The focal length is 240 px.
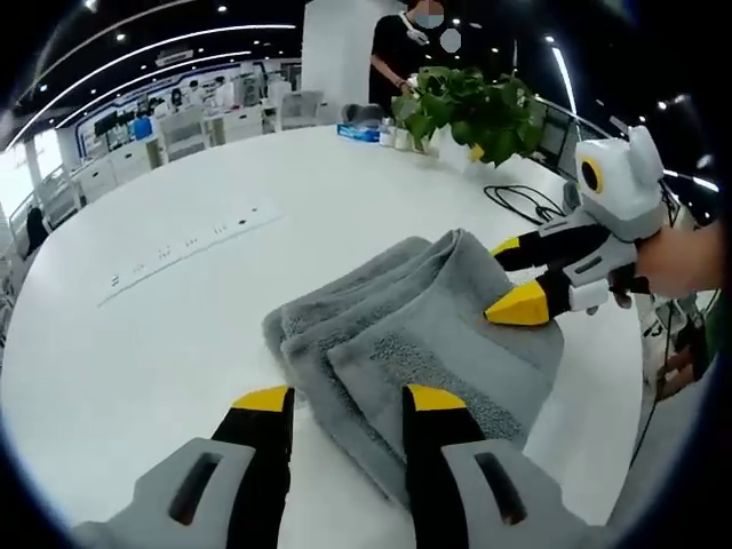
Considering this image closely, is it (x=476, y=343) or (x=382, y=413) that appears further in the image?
(x=476, y=343)

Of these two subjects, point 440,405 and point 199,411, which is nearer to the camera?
point 440,405

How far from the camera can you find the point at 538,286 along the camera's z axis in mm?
139

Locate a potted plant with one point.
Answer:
[475, 109]

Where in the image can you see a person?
[400,52]

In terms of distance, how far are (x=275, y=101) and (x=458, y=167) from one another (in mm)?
2407

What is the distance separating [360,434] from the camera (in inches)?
4.02

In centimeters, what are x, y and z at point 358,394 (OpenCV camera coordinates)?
(0.0, 5.8, 11.3)

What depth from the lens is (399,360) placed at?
4.98 inches

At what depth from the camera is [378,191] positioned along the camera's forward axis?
382 mm

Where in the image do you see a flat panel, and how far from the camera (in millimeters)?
[189, 245], 254 millimeters

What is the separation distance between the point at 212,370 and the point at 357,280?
0.14 meters

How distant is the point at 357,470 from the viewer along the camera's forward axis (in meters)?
0.11

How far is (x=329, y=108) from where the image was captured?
7.456 feet

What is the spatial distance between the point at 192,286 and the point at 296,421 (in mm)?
171

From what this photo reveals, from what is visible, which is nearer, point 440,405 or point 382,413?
point 440,405

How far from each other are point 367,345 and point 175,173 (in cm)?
67.1

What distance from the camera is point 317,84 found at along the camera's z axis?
254.2 cm

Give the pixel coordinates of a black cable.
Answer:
(527, 200)

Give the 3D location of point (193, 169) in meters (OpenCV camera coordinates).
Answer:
(-0.418, -0.277, 0.470)

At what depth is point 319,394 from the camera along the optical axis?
0.384 ft

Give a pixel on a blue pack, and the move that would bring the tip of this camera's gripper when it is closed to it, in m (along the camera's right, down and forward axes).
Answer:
(358,130), offset (0.006, -0.512, 0.537)

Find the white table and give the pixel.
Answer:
[172, 343]
